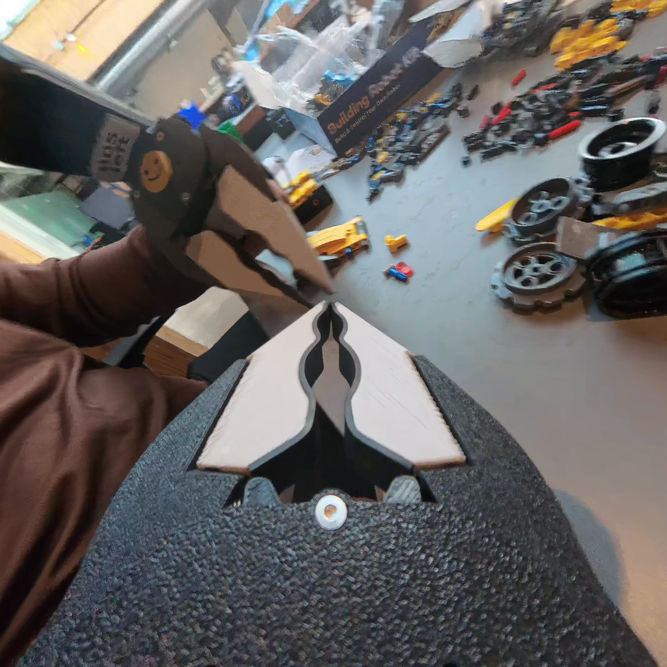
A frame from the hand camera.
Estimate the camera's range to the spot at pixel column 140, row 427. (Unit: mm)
Depth: 292mm.
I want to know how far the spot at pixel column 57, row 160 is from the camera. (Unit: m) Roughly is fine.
I'd say 0.14m.
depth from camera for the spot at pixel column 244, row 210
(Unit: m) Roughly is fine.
About 0.17m from the camera.
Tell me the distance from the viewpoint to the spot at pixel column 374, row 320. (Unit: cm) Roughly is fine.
Its depth is about 20cm.
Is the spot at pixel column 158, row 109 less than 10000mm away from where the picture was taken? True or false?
true
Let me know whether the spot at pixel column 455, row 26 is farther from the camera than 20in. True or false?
false
